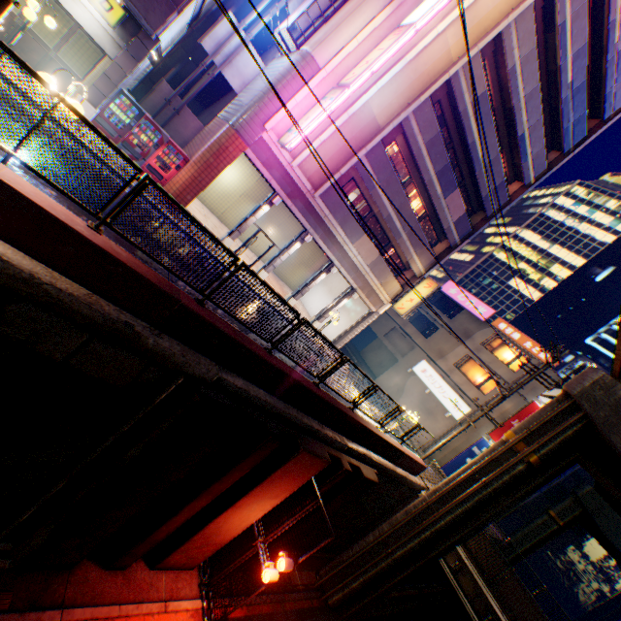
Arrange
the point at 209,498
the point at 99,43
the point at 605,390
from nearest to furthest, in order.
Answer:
the point at 209,498, the point at 99,43, the point at 605,390

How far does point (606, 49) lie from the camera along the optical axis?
17.9 metres

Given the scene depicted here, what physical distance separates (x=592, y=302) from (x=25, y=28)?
6719cm

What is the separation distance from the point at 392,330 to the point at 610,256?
150 ft

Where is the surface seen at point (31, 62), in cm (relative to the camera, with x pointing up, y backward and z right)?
(858, -1075, -966)

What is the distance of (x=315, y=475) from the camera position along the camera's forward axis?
10.4 metres

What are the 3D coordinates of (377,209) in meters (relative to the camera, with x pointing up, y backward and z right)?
(6.49, -19.88, 4.32)

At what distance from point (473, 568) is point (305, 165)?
20.0 meters

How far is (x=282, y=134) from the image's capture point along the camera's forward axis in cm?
1451

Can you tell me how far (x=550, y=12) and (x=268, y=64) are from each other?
15198mm

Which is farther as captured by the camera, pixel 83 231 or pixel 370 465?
pixel 370 465

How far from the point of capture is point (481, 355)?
2716cm

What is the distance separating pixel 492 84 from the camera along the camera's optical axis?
709 inches

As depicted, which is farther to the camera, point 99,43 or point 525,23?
point 525,23

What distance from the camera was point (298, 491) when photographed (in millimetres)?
10453

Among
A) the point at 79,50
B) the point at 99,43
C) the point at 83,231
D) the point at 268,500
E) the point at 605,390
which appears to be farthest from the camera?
the point at 79,50

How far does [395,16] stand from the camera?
13.5 meters

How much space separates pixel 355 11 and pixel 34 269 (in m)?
15.9

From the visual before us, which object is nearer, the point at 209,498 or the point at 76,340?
the point at 76,340

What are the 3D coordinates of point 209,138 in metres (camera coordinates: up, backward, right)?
(8.28, -14.93, -4.88)

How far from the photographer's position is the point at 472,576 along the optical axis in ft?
44.0

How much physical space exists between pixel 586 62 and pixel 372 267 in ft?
54.5

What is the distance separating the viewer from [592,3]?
17.4 metres
